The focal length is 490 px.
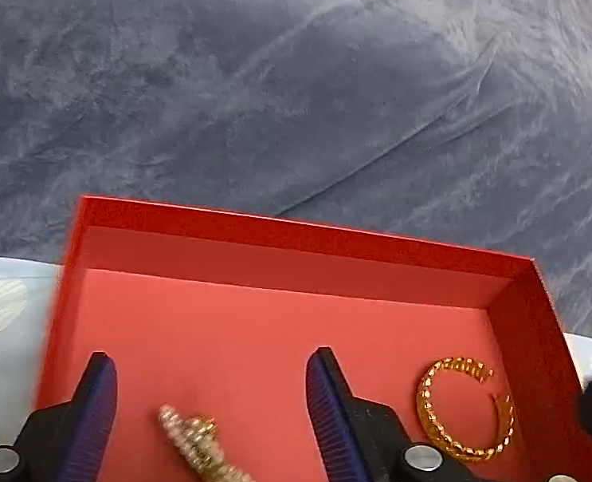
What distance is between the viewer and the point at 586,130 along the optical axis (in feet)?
2.355

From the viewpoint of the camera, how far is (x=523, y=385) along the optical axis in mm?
248

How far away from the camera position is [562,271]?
32.25 inches

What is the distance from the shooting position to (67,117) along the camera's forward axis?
54.9cm

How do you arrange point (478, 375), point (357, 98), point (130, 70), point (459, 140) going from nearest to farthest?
point (478, 375)
point (130, 70)
point (357, 98)
point (459, 140)

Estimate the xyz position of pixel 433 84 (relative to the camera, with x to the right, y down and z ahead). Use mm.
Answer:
(190, -206, 623)

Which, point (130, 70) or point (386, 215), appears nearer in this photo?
point (130, 70)

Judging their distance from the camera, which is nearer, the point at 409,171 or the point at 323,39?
the point at 323,39

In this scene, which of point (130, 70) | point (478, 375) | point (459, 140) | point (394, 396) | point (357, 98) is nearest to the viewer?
point (394, 396)

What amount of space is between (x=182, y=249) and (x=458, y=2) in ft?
2.397

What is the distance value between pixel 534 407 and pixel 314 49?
1.539 feet

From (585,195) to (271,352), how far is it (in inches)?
30.48

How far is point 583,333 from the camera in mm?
889

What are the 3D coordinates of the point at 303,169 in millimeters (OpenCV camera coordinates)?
(11, -93, 644)

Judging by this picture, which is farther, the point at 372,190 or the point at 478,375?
the point at 372,190

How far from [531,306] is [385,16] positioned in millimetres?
471

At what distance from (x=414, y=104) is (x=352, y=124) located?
0.300 feet

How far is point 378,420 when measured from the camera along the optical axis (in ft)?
0.305

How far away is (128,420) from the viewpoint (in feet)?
0.600

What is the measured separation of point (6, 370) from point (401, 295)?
201 mm

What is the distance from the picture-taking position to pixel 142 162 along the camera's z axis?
1.972ft

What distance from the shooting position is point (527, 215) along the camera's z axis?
0.758m

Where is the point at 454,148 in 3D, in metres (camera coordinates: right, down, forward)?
(0.231, -0.131, 0.679)
